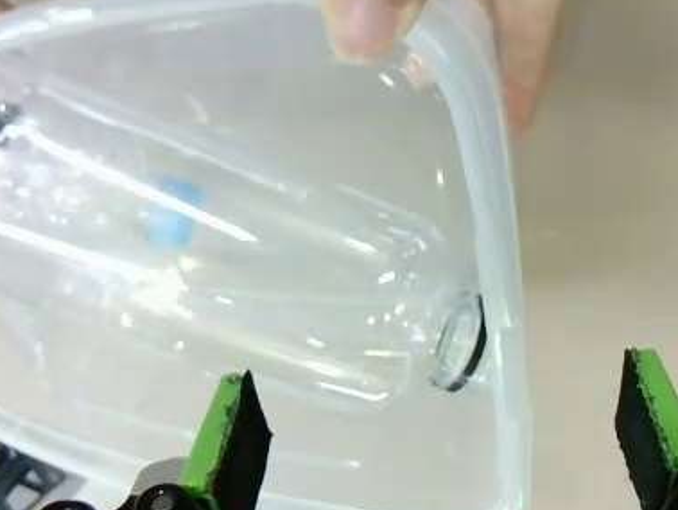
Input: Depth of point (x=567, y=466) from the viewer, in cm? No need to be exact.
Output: The depth is 44 cm.
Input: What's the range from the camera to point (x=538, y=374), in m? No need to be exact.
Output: The camera is 0.41 m from point (x=538, y=374).
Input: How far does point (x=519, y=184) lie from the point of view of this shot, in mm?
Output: The depth is 348 mm.
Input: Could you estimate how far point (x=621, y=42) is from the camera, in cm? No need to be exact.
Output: Looks like 29 cm.
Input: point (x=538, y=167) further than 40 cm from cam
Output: No.
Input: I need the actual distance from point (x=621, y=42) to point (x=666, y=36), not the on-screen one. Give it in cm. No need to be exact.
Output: Best guess: 2 cm.
